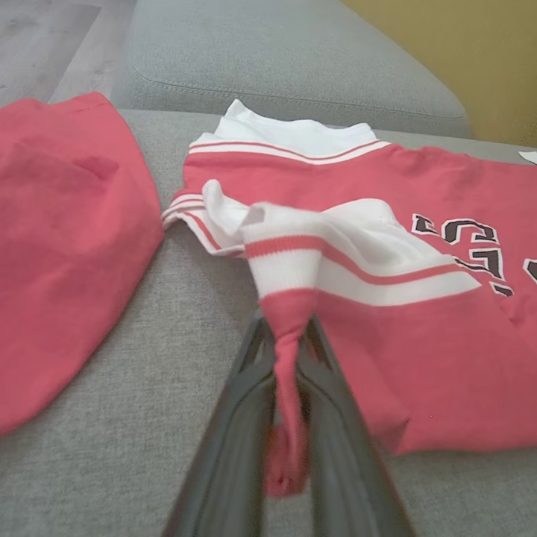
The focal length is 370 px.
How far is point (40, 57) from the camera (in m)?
1.23
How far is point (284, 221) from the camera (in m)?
0.10
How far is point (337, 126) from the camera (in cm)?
51.5
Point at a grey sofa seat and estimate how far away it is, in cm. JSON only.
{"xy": [292, 54], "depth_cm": 52.6}
